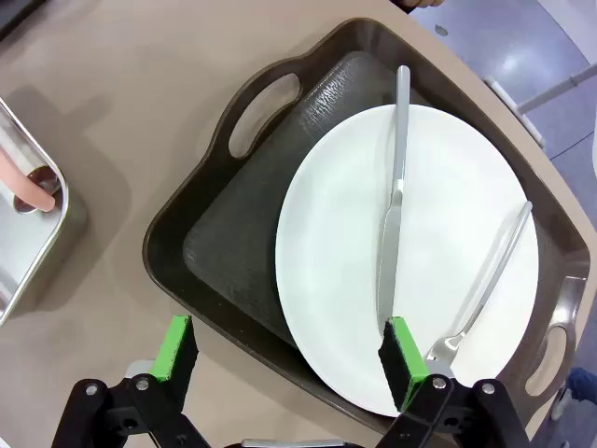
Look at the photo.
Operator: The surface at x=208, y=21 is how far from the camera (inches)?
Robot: Approximately 10.2 in.
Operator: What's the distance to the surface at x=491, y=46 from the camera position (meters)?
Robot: It's roughly 1.442 m from the lens.
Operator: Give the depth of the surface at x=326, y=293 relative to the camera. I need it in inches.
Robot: I'd say 9.2 in.
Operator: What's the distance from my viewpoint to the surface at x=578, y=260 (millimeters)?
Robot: Estimated at 302 mm.
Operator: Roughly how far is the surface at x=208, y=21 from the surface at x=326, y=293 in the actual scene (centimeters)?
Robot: Somewhere around 25.6 cm.
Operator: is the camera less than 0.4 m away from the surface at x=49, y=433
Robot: Yep
